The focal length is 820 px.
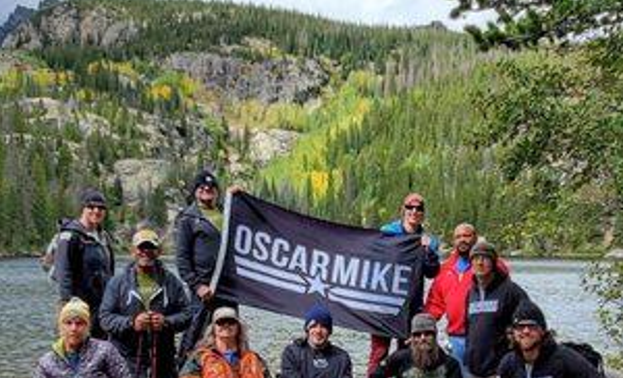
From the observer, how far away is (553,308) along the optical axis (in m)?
39.5

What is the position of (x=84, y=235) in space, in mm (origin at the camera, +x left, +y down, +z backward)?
(2210, 454, -7815)

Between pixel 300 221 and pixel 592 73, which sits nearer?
pixel 300 221

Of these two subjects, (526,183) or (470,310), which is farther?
(526,183)

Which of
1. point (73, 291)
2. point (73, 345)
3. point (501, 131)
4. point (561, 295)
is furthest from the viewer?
point (561, 295)

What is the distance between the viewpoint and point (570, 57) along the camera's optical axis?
10141 mm

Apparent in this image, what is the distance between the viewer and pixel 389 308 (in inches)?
344

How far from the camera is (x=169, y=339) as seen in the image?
292 inches

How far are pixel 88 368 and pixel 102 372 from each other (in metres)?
0.12

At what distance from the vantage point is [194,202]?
8243 millimetres

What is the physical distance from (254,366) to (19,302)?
37970mm

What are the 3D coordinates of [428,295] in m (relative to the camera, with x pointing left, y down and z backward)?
(-1.21, 1.11, -8.56)

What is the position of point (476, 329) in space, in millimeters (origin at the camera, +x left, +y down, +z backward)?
(-1551, 1329, -7815)

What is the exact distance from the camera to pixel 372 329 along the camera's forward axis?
27.9ft

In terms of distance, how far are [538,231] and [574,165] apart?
117cm

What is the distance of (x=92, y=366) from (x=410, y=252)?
3.77 m

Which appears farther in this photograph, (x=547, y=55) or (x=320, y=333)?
(x=547, y=55)

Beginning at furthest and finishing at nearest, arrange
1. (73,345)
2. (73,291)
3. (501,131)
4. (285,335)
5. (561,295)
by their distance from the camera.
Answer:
(561,295) > (285,335) > (501,131) > (73,291) > (73,345)

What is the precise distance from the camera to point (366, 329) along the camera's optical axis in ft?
27.9

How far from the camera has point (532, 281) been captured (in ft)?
195

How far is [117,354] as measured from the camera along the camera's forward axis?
6485mm

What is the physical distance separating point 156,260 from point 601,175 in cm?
566

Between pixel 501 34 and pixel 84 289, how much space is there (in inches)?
183
